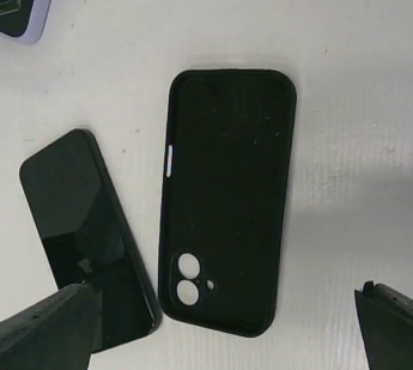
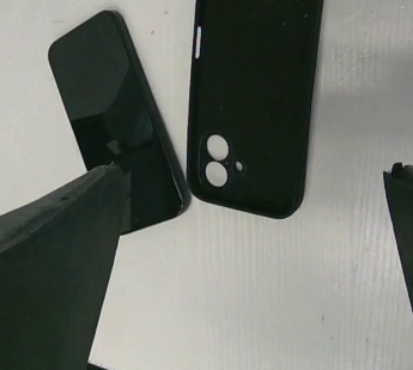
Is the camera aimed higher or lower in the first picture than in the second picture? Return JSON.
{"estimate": "higher"}
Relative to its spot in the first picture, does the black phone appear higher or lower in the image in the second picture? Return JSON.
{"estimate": "higher"}
